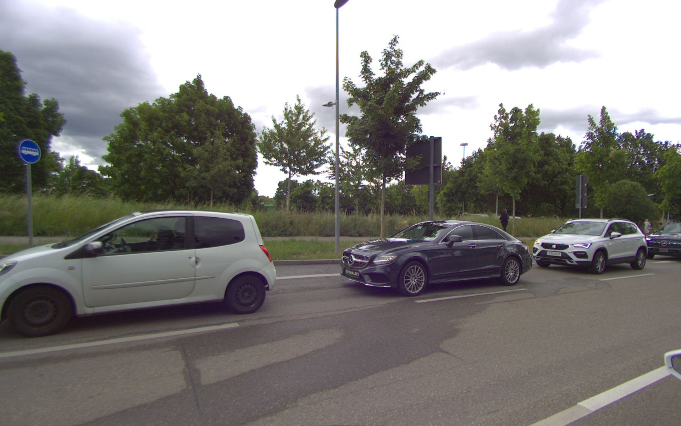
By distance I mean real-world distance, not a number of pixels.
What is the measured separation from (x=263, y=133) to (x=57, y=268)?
45.5 ft

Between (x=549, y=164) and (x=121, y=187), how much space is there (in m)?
34.4

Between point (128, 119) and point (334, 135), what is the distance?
15.1 metres

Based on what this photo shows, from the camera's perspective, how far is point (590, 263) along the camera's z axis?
33.4 ft

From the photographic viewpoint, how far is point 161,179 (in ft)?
65.8

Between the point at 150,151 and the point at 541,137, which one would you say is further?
the point at 541,137

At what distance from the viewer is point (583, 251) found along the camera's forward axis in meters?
10.1

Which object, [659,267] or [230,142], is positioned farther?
[230,142]

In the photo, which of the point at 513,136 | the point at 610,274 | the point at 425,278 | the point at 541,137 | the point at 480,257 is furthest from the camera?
the point at 541,137

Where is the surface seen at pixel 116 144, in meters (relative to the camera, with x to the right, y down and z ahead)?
(-13.48, -4.04, 20.73)

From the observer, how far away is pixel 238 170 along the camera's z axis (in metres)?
23.2

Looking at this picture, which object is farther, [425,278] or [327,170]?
[327,170]

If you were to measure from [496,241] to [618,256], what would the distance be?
20.1 feet

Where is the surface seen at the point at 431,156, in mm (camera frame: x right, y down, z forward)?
(3429, -2198, 13605)

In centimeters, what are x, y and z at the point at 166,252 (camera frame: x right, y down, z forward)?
(-233, 46, 461)

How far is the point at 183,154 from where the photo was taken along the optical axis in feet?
83.1

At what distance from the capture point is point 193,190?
20930 mm

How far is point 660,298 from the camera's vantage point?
6545mm

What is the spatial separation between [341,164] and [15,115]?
18.6m

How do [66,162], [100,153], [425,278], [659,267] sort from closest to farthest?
[425,278]
[659,267]
[100,153]
[66,162]

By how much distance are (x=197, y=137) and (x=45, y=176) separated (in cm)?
928

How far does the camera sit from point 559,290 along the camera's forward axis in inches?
280

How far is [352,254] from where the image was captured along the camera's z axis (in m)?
6.90
